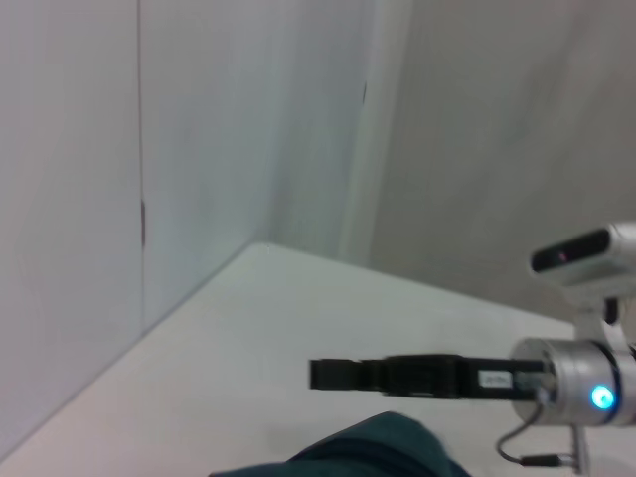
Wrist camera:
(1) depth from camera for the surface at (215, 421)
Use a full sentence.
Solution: The camera is separated from the surface at (215, 421) by 20.6 inches.
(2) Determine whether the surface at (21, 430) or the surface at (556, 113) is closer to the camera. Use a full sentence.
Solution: The nearer to the camera, of the surface at (21, 430) and the surface at (556, 113), is the surface at (21, 430).
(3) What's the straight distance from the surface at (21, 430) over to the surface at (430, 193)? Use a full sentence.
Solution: The surface at (21, 430) and the surface at (430, 193) sit about 44.3 inches from each other.
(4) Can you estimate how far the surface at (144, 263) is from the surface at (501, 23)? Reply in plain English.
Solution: Straight-line distance, the surface at (501, 23) to the surface at (144, 263): 39.1 inches.
